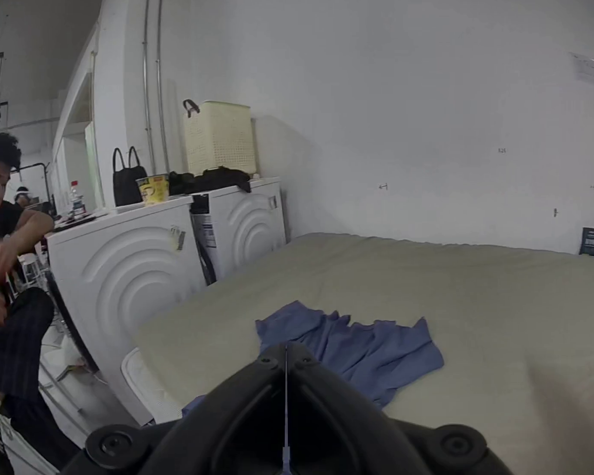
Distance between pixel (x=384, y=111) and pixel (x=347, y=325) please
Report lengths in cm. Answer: 109 cm
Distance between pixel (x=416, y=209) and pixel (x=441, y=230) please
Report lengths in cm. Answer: 18 cm
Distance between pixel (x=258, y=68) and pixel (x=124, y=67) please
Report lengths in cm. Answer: 101 cm
